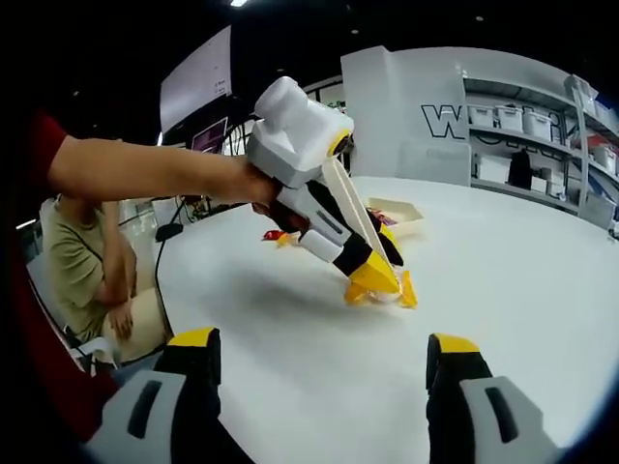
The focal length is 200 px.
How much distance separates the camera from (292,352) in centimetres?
15.2

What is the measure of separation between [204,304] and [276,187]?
17.0cm

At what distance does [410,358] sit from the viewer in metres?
0.132

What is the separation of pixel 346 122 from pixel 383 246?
124mm

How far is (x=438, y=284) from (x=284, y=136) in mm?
224

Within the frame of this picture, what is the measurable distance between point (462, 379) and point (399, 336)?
0.110m

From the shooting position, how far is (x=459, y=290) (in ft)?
0.637

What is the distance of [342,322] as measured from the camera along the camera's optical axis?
182 millimetres

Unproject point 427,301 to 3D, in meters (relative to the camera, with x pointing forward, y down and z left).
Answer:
(0.190, 0.063, -0.113)

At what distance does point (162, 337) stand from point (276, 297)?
1.572 feet

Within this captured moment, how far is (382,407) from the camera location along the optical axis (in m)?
0.098

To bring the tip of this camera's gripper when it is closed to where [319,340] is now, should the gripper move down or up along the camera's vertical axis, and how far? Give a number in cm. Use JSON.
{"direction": "down", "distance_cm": 3.0}

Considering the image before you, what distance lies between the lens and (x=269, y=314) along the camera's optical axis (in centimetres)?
19.8

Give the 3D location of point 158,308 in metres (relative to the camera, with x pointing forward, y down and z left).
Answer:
(0.409, 0.184, 0.447)

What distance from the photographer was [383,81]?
6.572 feet

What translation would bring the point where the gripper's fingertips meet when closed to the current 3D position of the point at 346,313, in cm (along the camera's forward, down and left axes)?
(6.4, 1.5, -1.4)

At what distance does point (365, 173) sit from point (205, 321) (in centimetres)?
278.5

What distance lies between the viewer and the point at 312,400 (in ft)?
0.360

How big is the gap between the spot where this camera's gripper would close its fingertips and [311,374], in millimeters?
48

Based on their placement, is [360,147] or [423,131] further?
[360,147]

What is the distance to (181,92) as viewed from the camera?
0.572 meters

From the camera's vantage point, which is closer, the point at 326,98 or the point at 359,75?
the point at 359,75

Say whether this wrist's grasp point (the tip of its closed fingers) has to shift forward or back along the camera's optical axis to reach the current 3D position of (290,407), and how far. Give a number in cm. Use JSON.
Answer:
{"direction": "back", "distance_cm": 2.3}

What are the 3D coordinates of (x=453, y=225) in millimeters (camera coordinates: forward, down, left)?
(378, -36, -288)

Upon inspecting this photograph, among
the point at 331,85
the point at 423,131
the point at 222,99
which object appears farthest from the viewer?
the point at 331,85

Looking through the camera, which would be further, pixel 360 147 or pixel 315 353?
pixel 360 147

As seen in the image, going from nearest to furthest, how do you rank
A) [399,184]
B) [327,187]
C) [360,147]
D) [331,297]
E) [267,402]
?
[267,402]
[327,187]
[331,297]
[399,184]
[360,147]
